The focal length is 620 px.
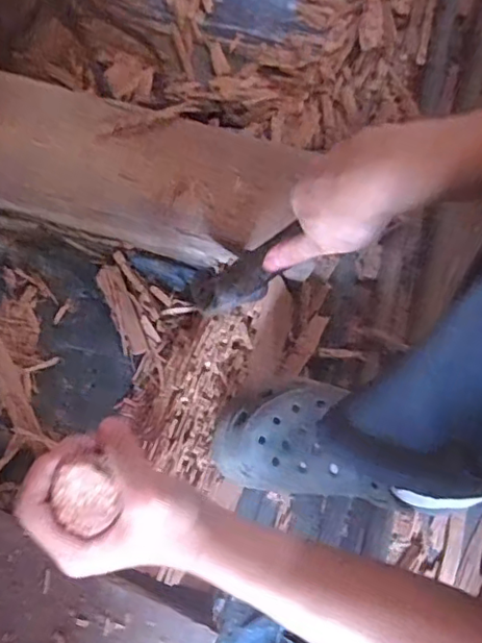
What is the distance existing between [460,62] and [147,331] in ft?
1.49

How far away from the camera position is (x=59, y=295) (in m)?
0.61

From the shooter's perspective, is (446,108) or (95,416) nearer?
(95,416)

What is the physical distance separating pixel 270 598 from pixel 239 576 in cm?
2.0

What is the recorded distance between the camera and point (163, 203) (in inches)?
23.59

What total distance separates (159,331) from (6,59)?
1.156 ft

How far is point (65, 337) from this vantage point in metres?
0.60

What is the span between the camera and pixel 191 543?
0.32 metres

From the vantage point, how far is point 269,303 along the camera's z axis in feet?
1.98

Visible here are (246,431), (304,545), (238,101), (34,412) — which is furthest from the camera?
(238,101)

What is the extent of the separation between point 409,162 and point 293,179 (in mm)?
246

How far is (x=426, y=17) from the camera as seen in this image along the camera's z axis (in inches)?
29.21

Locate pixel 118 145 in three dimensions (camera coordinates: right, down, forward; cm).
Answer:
(-12.0, -16.6, 60.9)

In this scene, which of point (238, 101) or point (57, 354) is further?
point (238, 101)

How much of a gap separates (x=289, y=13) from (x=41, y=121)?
324mm

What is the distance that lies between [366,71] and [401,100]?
48 mm

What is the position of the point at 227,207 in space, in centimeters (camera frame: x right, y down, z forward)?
(-1.5, -10.5, 60.5)

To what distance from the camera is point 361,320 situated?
63.9cm

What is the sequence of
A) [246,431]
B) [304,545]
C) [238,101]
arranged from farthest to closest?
[238,101]
[246,431]
[304,545]

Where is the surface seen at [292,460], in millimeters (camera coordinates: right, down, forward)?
(42, 116, 511)

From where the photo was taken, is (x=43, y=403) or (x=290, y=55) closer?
(x=43, y=403)

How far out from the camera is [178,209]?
0.60 m

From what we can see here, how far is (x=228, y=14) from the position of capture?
0.74 metres
